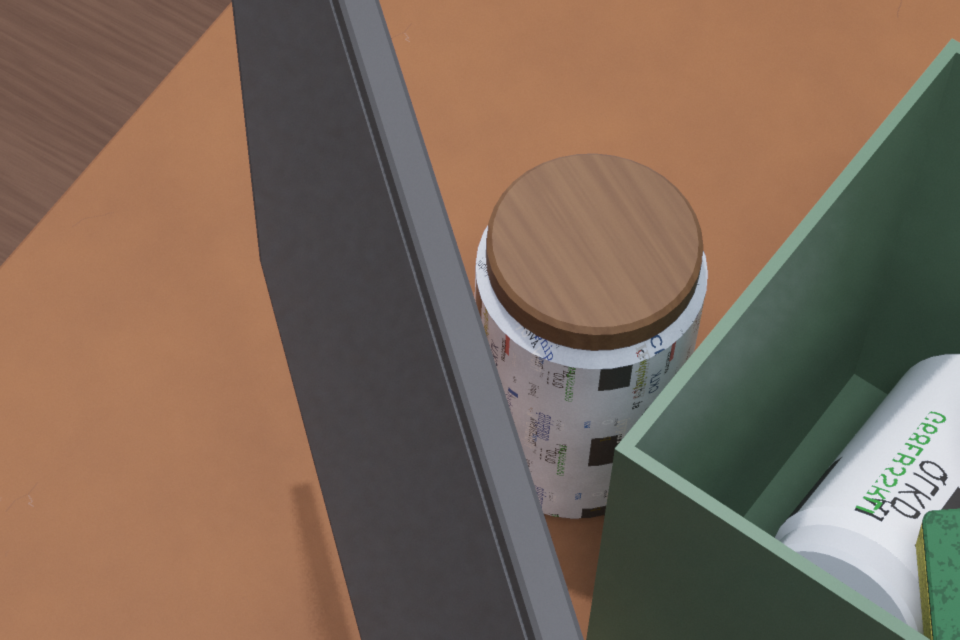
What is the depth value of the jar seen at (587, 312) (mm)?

818 millimeters

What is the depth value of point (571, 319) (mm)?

816 millimeters

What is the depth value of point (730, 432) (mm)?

818 millimeters

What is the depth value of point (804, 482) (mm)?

944 millimeters

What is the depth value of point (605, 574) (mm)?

775 millimeters

